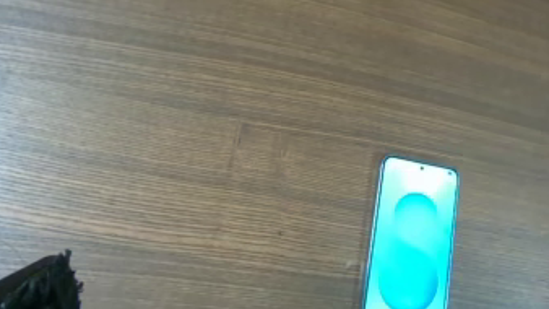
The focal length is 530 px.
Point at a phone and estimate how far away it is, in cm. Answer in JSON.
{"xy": [418, 189], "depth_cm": 43.3}
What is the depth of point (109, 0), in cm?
39.6
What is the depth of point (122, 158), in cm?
37.6
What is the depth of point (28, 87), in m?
0.37
